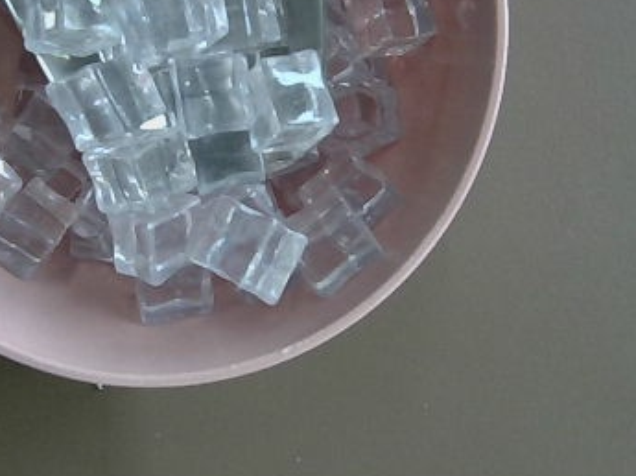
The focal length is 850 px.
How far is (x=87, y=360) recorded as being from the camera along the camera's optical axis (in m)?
0.243

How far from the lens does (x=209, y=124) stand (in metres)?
0.241

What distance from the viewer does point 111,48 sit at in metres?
0.235

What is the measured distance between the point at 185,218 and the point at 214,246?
0.014 meters

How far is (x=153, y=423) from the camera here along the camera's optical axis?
33.8 centimetres

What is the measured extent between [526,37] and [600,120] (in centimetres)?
4.3

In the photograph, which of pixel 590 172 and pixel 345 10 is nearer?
pixel 345 10

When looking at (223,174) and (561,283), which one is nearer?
(223,174)

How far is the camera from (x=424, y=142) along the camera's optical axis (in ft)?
0.901

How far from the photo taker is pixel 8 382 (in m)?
0.331

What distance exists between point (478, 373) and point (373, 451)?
0.169 feet

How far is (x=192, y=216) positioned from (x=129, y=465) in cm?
13.5

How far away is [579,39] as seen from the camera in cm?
33.8

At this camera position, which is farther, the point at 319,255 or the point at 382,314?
the point at 382,314

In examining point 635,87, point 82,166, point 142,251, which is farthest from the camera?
point 635,87

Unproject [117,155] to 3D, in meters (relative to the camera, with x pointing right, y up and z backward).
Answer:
(-0.058, 0.024, -0.243)

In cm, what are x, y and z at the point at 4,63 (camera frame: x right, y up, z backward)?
(-11.5, 6.4, -30.1)

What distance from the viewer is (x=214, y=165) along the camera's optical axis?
10.03 inches

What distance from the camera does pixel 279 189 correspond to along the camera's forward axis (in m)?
0.281

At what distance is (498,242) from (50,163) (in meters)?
0.174

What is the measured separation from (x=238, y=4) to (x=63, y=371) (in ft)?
0.380

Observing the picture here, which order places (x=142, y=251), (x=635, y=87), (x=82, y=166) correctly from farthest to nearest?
(x=635, y=87) → (x=82, y=166) → (x=142, y=251)

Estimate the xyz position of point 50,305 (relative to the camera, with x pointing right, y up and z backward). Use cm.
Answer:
(-8.6, -2.2, -26.9)
